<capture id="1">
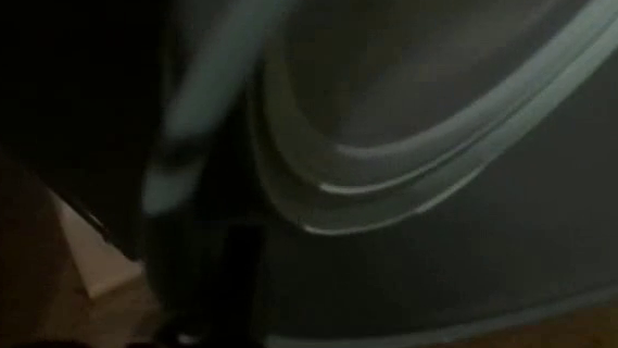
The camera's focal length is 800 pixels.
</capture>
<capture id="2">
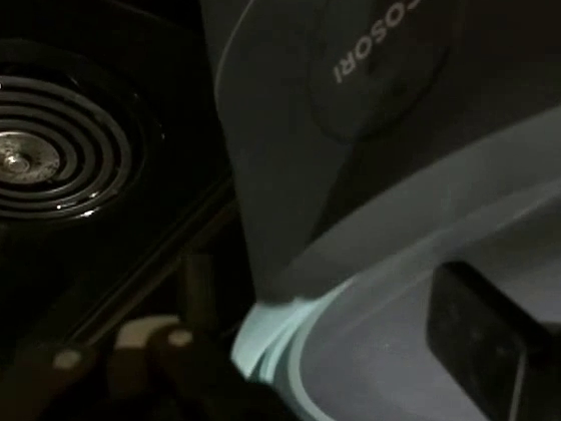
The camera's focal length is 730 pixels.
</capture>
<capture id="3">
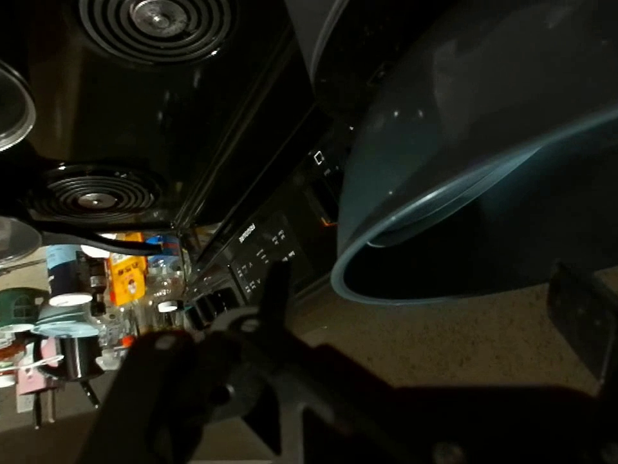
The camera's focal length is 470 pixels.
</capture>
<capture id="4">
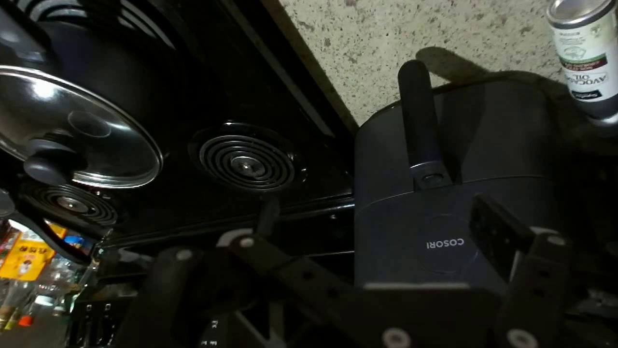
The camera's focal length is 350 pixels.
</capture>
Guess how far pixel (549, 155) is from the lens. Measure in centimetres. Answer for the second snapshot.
13.4 cm
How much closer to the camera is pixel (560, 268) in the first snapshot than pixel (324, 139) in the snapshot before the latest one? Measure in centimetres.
26.8 cm
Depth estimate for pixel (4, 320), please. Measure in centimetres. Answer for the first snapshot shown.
48.3 cm
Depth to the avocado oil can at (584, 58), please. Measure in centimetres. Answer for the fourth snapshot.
35.2 cm
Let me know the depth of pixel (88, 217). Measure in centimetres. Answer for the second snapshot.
53.3 cm
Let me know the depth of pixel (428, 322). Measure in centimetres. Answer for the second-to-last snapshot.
60.7 cm
